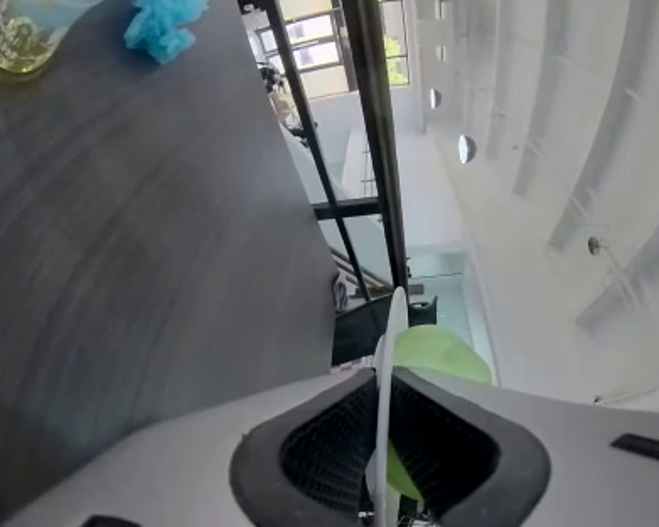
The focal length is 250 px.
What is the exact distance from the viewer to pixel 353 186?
5.337 metres

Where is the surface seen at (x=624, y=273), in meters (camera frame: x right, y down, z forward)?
(3.282, 0.206, 1.705)

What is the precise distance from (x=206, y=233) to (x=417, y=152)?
6.538 meters

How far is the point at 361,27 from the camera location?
42.5cm

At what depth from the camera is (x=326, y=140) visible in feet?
19.345

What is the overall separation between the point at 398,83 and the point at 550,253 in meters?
5.388

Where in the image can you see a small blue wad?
[162, 14]

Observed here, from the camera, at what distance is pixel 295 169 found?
2.244 feet

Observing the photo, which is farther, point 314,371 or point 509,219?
point 509,219

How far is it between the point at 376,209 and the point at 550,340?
3.994 m

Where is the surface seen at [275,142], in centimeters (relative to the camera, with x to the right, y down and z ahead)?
(-13.4, -27.9, 56.4)

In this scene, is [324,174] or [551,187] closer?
[324,174]

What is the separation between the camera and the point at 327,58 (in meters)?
4.972

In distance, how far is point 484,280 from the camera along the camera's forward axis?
13.461 ft

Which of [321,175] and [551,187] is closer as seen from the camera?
[321,175]

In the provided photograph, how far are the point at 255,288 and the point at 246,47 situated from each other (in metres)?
0.480

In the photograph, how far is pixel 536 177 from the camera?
3.253 metres

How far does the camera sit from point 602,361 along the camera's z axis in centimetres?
201.2
